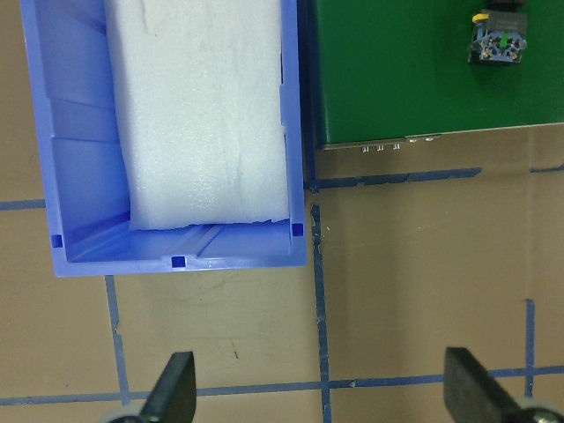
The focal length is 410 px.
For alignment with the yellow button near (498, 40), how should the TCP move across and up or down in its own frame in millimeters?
You point straight at the yellow button near (498, 40) after moving 169 mm right and 183 mm up.
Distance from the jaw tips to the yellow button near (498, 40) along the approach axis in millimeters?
The fingertips would draw even with the yellow button near (498, 40) after a forward move of 212 mm.
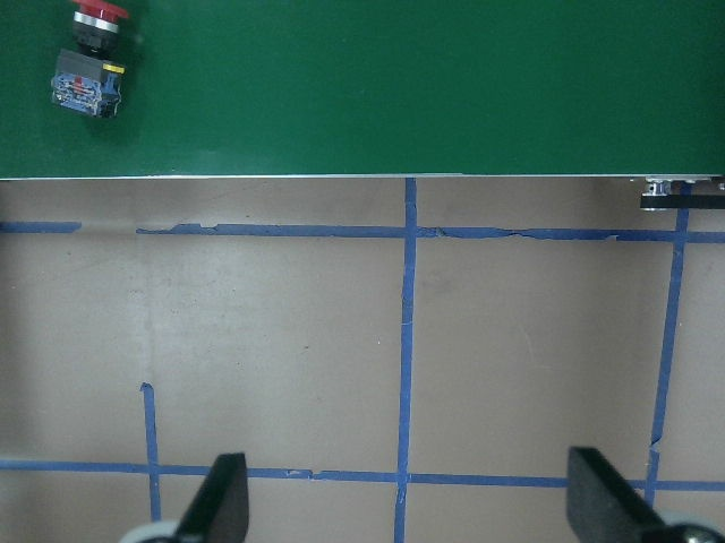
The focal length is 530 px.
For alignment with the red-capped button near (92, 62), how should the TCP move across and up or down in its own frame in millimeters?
You point straight at the red-capped button near (92, 62) after moving 204 mm left and 180 mm up.
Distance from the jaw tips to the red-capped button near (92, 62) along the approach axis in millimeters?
The fingertips would draw even with the red-capped button near (92, 62) after a forward move of 229 mm.
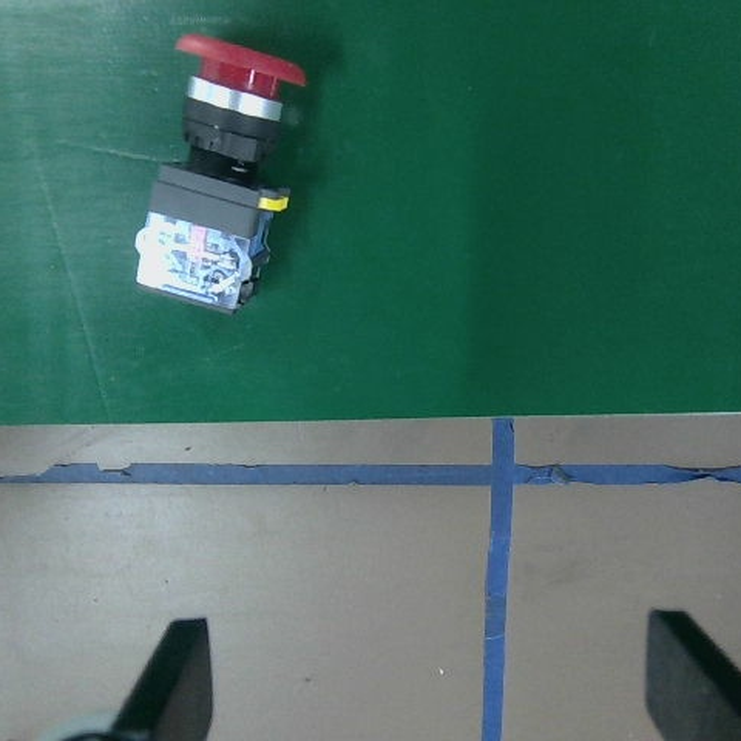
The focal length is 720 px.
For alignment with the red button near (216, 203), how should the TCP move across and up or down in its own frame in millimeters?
You point straight at the red button near (216, 203) after moving 59 mm left and 101 mm up.
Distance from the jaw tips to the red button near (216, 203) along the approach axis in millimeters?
The fingertips would draw even with the red button near (216, 203) after a forward move of 69 mm.
